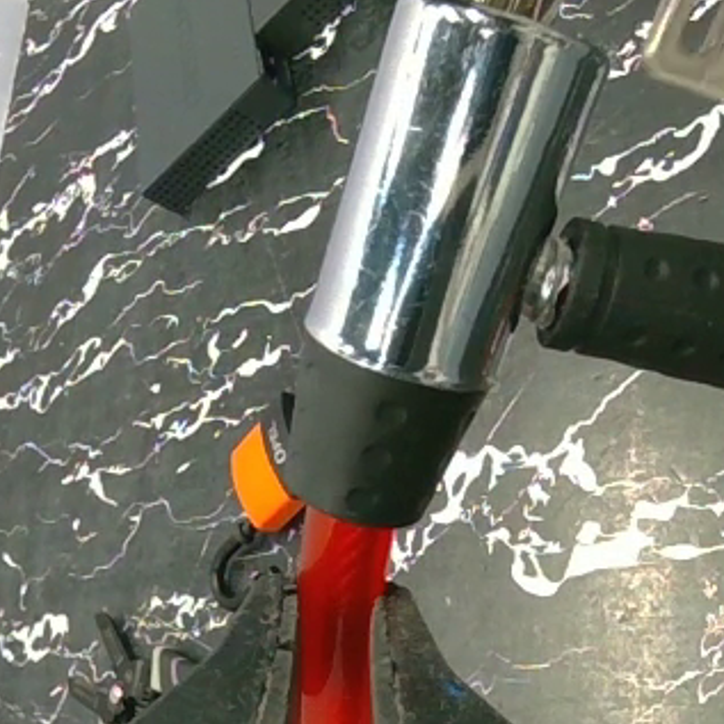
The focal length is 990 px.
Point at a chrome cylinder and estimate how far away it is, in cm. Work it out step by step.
Pixel: (487, 83)
Edge pixels: (389, 374), (509, 15)
Size in pixels = √((509 − 389)² + (374 − 15)²) = 379 px
Real size ≈ 3.8 cm
Depth = focal length × real size ÷ size in pixels = 990 × 3.8 ÷ 379 = 9.9 cm
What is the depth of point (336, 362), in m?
0.113
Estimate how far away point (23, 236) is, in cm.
69.8
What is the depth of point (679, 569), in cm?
29.8
